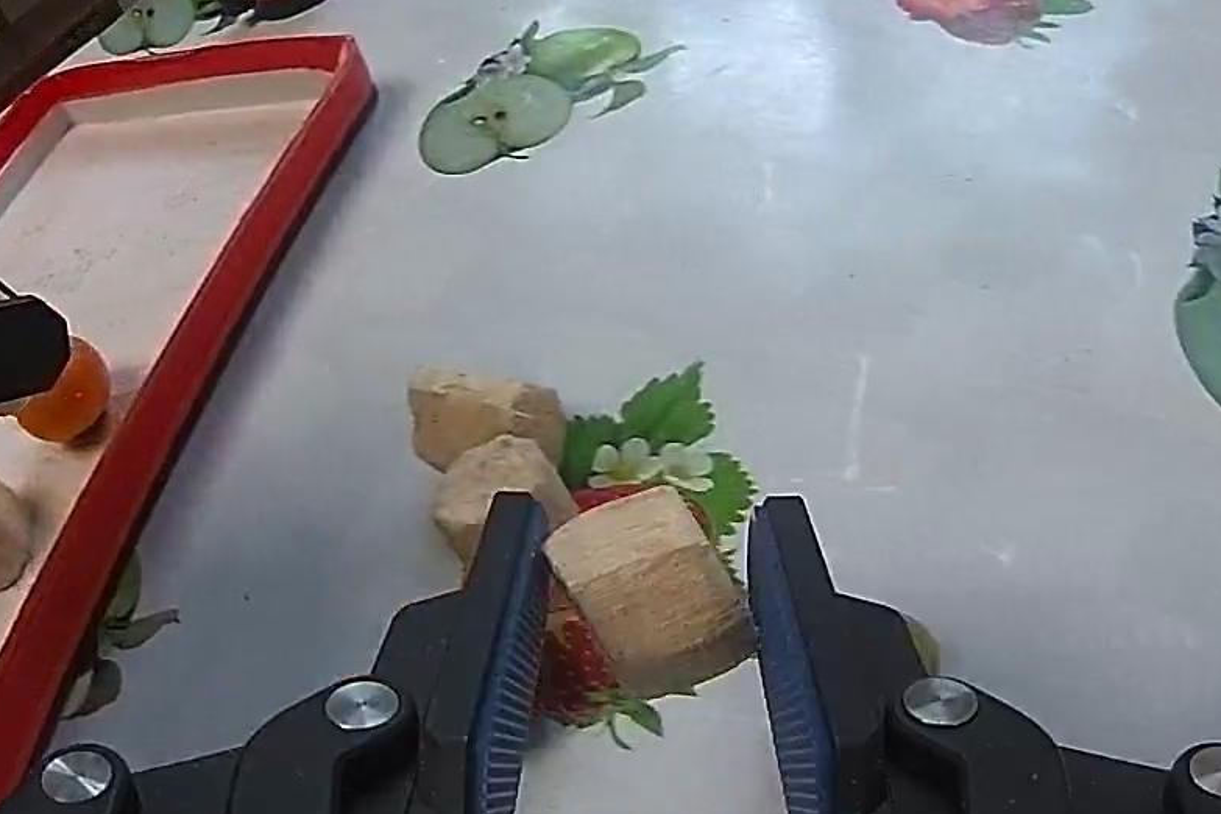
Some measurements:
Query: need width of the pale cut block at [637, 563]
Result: The estimated width of the pale cut block at [637, 563] is 17mm.
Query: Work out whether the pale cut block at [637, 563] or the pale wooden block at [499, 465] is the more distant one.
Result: When the pale cut block at [637, 563] and the pale wooden block at [499, 465] are compared by camera distance, the farther is the pale wooden block.
